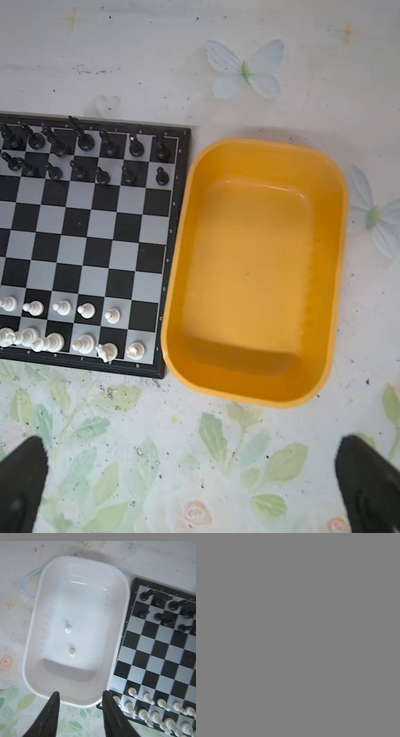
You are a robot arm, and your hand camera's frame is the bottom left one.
Is the white tray near (x=37, y=636) within a radius of 30 cm around the gripper fingertips?
Answer: Yep.
